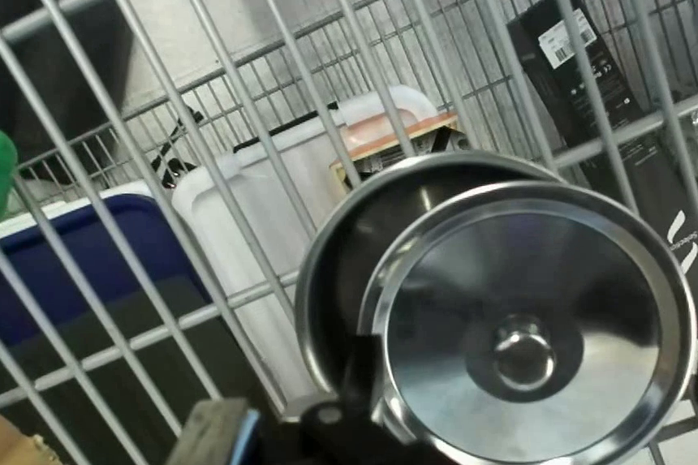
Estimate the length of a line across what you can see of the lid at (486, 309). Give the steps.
Physical size ~ 8.8 cm
Edge pixels: (379, 262), (681, 396)
Size in pixels = sqrt((681 - 379)**2 + (396 - 262)**2) = 330 px
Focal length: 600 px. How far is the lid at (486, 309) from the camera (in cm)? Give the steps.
Distance = focal length * physical size / size in pixels = 600 * 8.8 / 330 = 16.0 cm
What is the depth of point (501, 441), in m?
0.17
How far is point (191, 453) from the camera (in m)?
0.10
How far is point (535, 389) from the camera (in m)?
0.17
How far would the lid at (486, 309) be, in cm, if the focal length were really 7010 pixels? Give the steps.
Distance = focal length * physical size / size in pixels = 7010 * 8.8 / 330 = 186.9 cm
